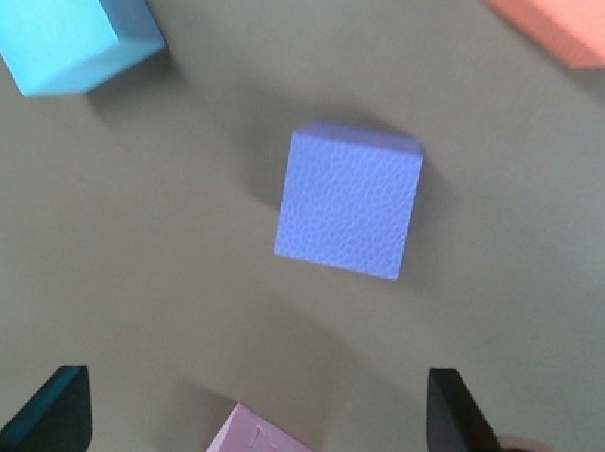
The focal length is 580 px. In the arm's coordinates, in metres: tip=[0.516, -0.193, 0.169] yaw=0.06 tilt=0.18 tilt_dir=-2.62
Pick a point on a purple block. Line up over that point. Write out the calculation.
Purple block: at (351, 198)
Where the gripper would land: (325, 240)
Error right in the image ≈ 0.019 m
Error up in the image ≈ 0.037 m
Image right, in the arm's axes = (cos(yaw), sin(yaw)) = (cos(0.06), sin(0.06)) = (0.998, 0.060)
Image up, in the arm's axes = (-sin(yaw), cos(yaw)) = (-0.060, 0.998)
Move = error right × image right + error up × image up = 0.019 × (0.998, 0.060) + 0.037 × (-0.060, 0.998) = (0.017, 0.038) m
New position = tip + move = (0.516, -0.193) + (0.017, 0.038) = (0.533, -0.155) m
Distance to move = √(0.017² + 0.038²) = 0.042 m
Lined up already (within 0.02 m)? 0.042 ≥ 0.02, so no
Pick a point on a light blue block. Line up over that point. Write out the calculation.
Light blue block: at (62, 11)
Where the gripper would land: (325, 240)
Error right in the image ≈ -0.119 m
Error up in the image ≈ 0.127 m
Image right, in the arm's axes = (cos(yaw), sin(yaw)) = (cos(0.06), sin(0.06)) = (0.998, 0.060)
Image up, in the arm's axes = (-sin(yaw), cos(yaw)) = (-0.060, 0.998)
Move = error right × image right + error up × image up = -0.119 × (0.998, 0.060) + 0.127 × (-0.060, 0.998) = (-0.126, 0.120) m
New position = tip + move = (0.516, -0.193) + (-0.126, 0.120) = (0.390, -0.073) m
Distance to move = √((-0.126)² + 0.120²) = 0.174 m
Lined up already (within 0.02 m)? 0.174 ≥ 0.02, so no
